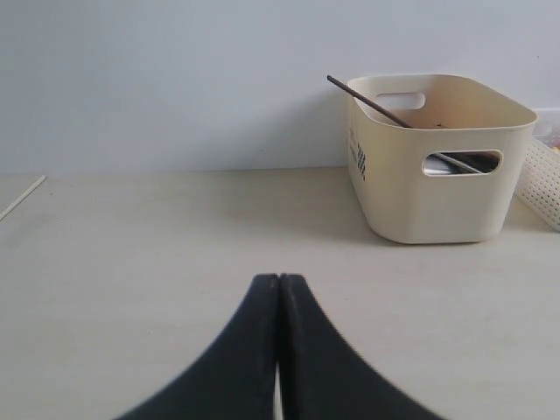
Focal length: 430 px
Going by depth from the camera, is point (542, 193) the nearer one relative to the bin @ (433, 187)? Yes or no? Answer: no
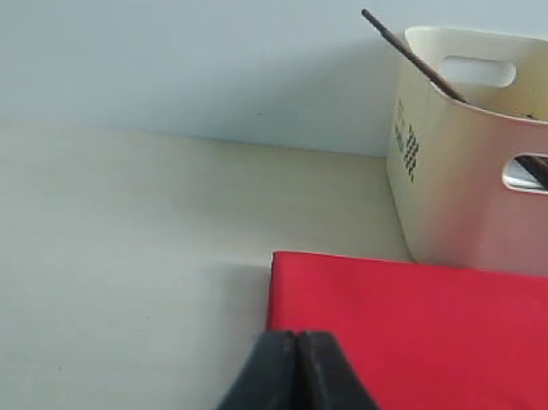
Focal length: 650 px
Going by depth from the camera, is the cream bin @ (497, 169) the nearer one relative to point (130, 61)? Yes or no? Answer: yes
